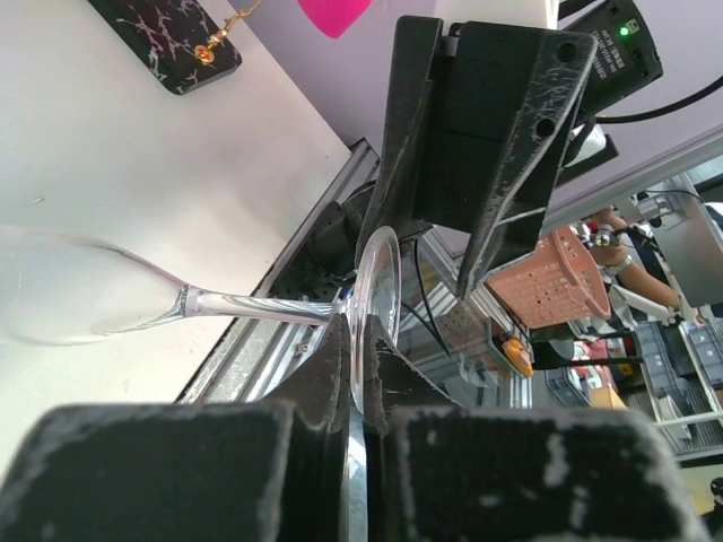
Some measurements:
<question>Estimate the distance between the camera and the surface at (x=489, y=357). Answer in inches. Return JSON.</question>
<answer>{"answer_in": 33.0}</answer>
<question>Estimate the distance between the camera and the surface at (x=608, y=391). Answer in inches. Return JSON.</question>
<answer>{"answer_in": 128.2}</answer>
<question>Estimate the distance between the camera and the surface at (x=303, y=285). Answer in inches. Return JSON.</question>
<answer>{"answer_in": 19.9}</answer>
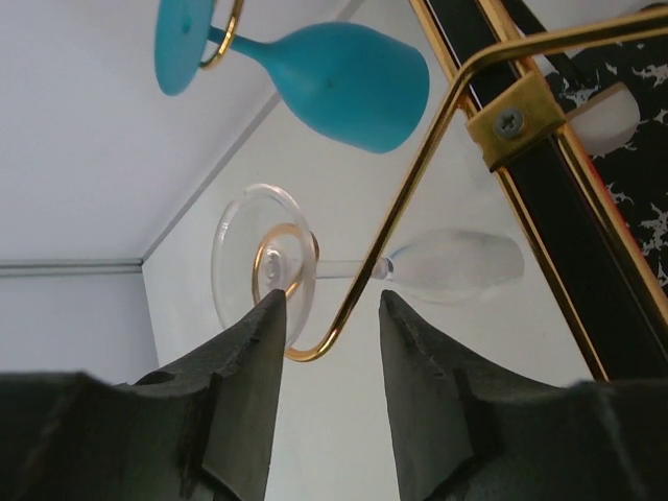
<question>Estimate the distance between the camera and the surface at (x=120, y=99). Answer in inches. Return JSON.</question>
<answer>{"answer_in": 22.3}</answer>
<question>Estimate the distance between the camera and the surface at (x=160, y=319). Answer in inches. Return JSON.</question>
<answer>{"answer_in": 36.2}</answer>
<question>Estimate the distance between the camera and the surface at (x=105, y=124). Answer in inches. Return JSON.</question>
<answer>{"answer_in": 23.5}</answer>
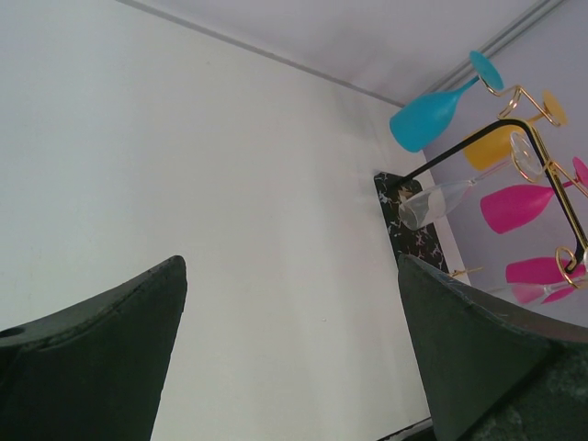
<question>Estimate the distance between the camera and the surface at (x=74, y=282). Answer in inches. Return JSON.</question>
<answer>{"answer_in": 14.7}</answer>
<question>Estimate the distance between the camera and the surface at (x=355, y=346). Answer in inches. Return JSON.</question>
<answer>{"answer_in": 21.8}</answer>
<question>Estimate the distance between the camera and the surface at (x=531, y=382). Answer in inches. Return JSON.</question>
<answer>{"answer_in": 2.6}</answer>
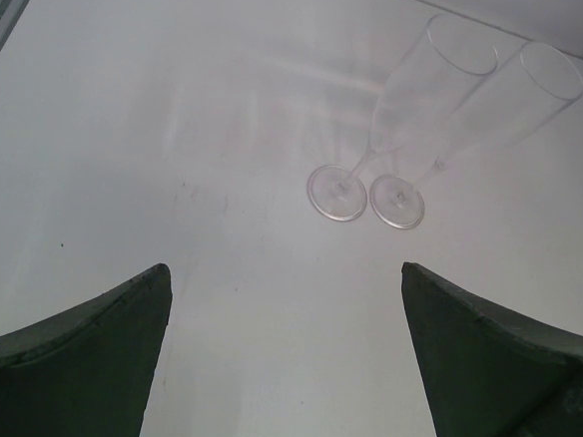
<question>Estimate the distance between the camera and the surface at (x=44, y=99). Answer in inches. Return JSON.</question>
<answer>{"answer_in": 15.0}</answer>
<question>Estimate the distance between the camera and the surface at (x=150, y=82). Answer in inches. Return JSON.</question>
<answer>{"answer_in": 16.7}</answer>
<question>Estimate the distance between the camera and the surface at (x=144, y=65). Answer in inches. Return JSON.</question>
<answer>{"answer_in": 17.0}</answer>
